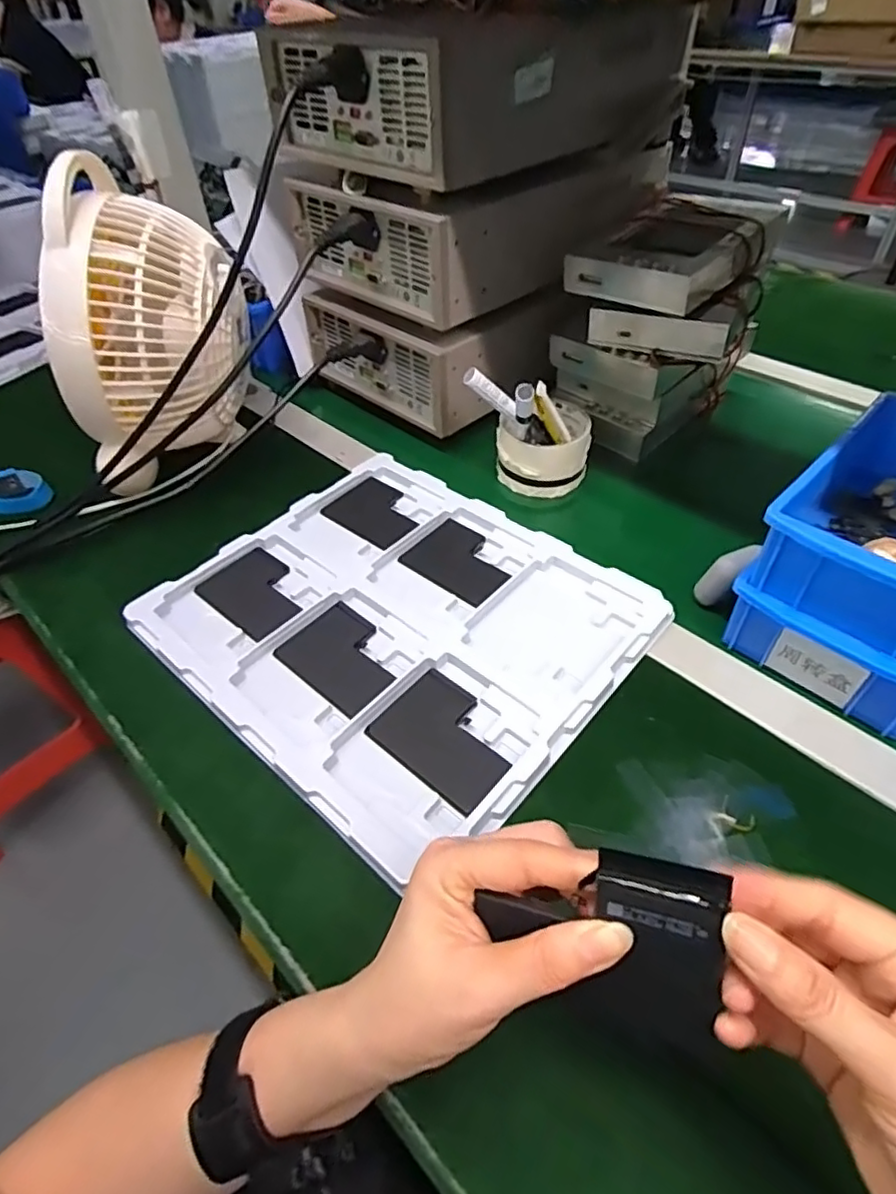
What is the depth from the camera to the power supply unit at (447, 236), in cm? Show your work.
Edge pixels: (293, 218), (648, 190)
True size across the view ≈ 35.7 cm
Size in the image = √((648 − 293)² + (218 − 190)²) = 356 px
Focal length ≈ 620 px
Distance = focal length × true size ÷ size in the image = 620 × 35.7 ÷ 356 = 62.2 cm
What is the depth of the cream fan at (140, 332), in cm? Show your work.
Edge pixels: (74, 150), (136, 461)
True size across the view ≈ 27.0 cm
Size in the image = √((136 − 74)² + (461 − 150)²) = 317 px
Distance = focal length × true size ÷ size in the image = 620 × 27.0 ÷ 317 = 52.8 cm
